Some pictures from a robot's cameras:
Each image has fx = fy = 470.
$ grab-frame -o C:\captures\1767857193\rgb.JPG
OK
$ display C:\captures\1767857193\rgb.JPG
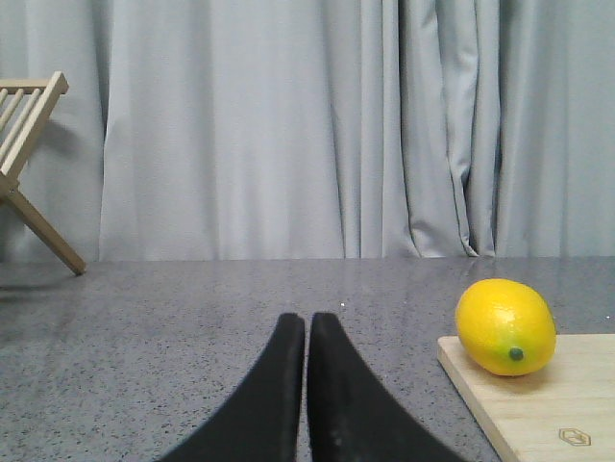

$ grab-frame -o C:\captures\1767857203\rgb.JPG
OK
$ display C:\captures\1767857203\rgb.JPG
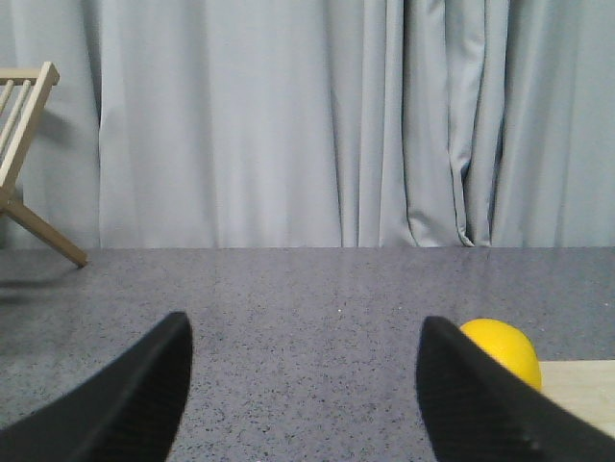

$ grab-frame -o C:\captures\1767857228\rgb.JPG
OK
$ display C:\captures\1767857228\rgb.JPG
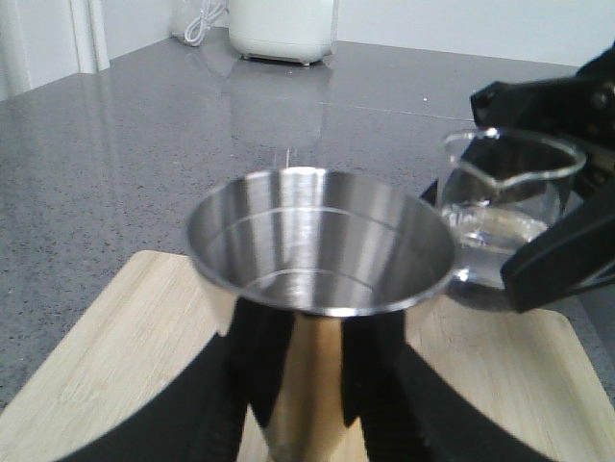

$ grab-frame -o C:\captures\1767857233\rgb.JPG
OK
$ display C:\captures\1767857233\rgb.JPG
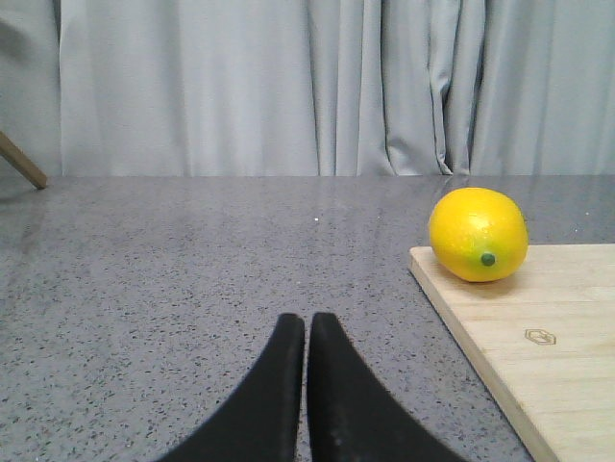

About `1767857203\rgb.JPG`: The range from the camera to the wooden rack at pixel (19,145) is 0.550 metres.
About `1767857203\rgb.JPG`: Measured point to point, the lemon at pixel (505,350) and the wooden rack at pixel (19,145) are 0.545 metres apart.
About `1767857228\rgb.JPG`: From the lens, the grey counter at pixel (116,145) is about 0.521 metres away.
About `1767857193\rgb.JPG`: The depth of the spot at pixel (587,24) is 0.716 metres.
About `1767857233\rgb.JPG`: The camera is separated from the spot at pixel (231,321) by 0.325 metres.
